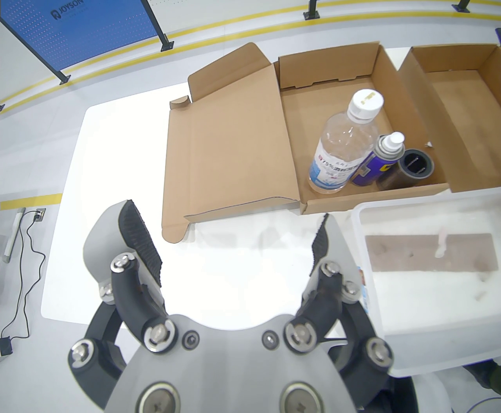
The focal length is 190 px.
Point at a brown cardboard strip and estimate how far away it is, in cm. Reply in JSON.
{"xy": [427, 252], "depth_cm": 28.6}
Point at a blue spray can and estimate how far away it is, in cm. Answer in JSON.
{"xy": [377, 163], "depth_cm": 26.5}
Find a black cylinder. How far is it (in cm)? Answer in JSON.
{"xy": [411, 167], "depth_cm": 27.6}
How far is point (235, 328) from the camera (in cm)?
31.2
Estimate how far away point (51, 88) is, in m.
2.098
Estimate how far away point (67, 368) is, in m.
1.084
